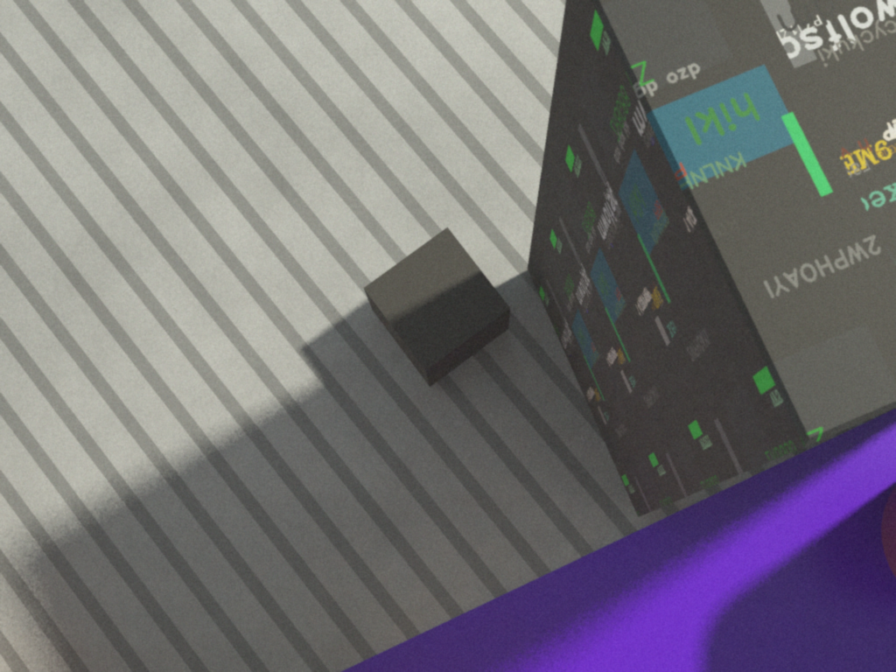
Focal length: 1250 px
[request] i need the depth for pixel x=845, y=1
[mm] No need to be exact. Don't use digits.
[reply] one hundred sixty-seven millimetres
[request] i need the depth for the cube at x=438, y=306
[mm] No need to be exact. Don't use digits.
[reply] three hundred ten millimetres
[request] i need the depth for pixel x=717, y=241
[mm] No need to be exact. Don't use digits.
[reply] one hundred sixty-one millimetres
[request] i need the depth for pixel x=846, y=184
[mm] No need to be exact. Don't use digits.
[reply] one hundred sixty-two millimetres
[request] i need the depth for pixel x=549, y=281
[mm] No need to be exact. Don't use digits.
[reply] three hundred eight millimetres
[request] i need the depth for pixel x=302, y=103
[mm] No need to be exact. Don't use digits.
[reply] three hundred forty-nine millimetres
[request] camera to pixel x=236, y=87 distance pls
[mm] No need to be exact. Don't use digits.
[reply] three hundred fifty-one millimetres
